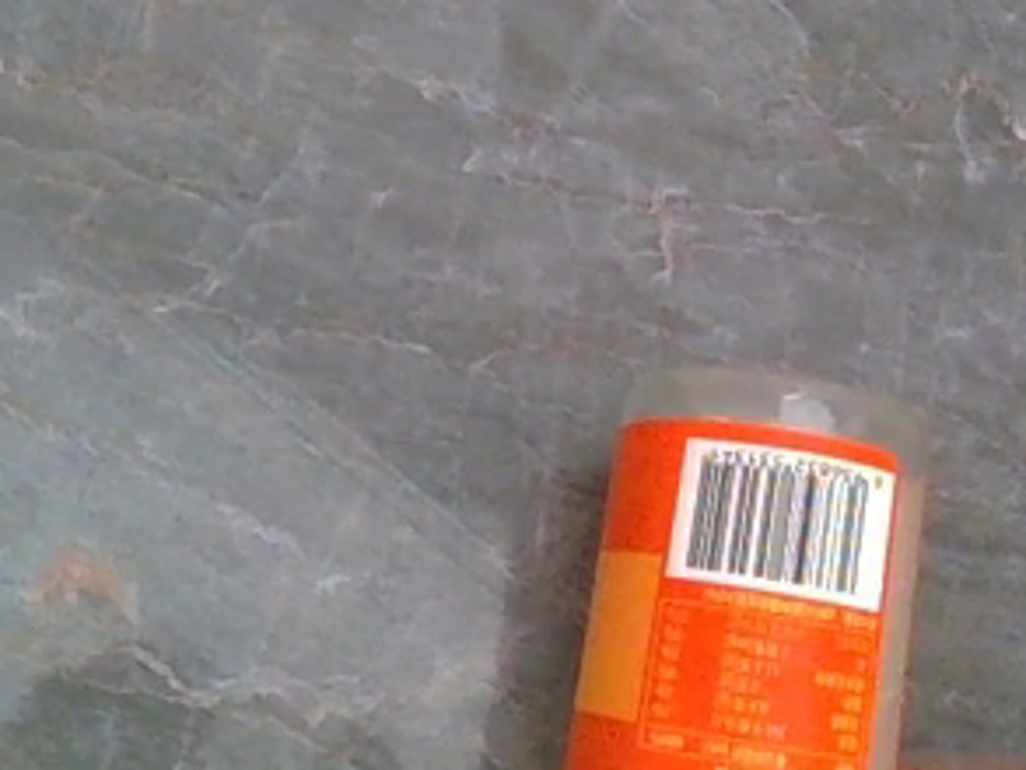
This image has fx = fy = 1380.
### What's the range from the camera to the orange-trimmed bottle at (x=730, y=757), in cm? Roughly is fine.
The camera is 22 cm from the orange-trimmed bottle at (x=730, y=757).

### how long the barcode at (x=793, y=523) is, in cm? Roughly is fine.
Roughly 3 cm at its longest.

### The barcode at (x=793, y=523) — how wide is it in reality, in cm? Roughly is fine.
Looks like 2 cm.

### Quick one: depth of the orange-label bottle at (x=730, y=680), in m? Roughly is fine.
I'd say 0.22 m.

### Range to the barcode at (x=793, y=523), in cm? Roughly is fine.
Looks like 23 cm.

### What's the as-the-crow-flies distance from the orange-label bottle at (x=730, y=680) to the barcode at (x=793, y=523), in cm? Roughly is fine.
My estimate is 3 cm.

